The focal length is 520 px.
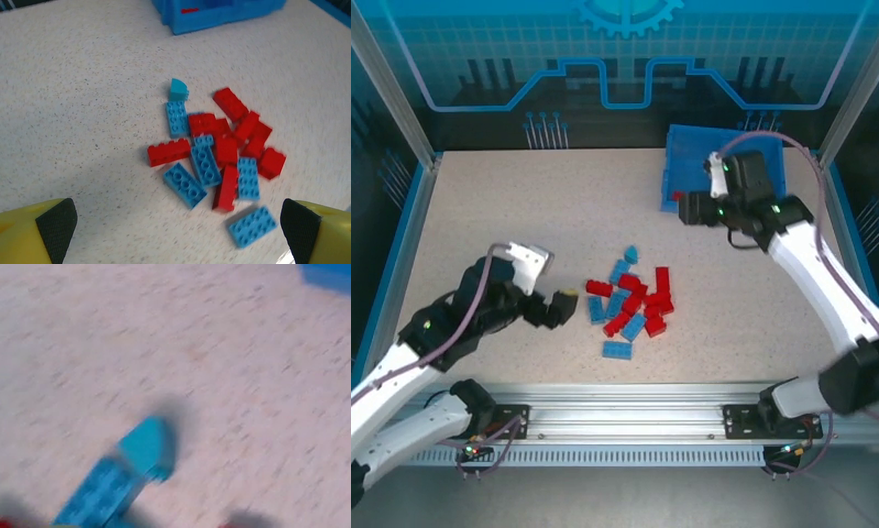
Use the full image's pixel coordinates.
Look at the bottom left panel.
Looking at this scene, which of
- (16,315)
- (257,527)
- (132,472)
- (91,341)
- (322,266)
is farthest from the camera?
(16,315)

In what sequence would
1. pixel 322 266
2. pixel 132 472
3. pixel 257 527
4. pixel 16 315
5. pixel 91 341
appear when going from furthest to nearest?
1. pixel 16 315
2. pixel 91 341
3. pixel 132 472
4. pixel 257 527
5. pixel 322 266

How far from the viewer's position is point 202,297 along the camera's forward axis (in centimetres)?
39.4

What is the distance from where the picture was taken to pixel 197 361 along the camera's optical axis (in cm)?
38.3

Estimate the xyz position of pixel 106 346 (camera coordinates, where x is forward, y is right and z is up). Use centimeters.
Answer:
(41.3, -5.3, 3.9)

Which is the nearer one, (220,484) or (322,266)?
(322,266)

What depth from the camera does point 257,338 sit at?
37.1cm

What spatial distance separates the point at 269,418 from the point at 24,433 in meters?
0.191

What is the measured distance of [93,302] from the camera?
427mm

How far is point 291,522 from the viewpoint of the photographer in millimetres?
332

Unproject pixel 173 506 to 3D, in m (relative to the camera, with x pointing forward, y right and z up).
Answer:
(0.362, -0.001, -0.074)

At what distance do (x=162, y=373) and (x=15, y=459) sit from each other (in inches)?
5.17

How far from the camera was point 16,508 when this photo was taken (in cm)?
40.3

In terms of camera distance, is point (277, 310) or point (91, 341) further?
point (91, 341)

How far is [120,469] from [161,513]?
41 millimetres

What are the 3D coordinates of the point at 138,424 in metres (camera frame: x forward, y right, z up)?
(0.386, -0.026, -0.020)

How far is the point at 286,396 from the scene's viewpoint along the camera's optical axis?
0.353 metres

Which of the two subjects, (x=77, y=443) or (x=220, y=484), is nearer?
(x=220, y=484)

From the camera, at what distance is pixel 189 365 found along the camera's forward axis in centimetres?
38.4

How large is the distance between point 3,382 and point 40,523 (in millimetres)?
119

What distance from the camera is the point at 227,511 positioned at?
348mm

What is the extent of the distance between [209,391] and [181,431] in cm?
3.4

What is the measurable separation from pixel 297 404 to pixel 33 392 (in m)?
0.208
